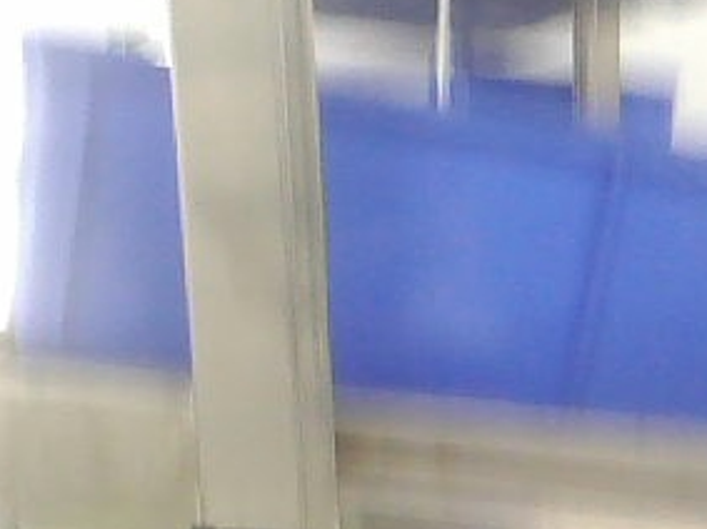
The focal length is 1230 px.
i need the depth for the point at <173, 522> around 59.6 centimeters
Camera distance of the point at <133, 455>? around 58.9 centimeters
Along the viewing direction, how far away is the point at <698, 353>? around 69.3 centimeters
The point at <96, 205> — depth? around 61.2 centimeters
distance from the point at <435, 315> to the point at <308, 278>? around 14.1 centimeters
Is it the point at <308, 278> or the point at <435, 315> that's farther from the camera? the point at <435, 315>
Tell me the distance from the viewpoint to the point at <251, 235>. around 53.8 centimeters
